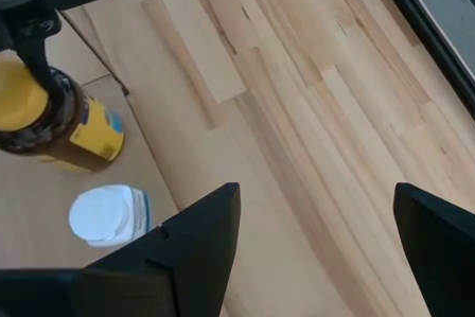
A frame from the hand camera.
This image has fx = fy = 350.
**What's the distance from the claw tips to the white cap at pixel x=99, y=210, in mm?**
226 mm

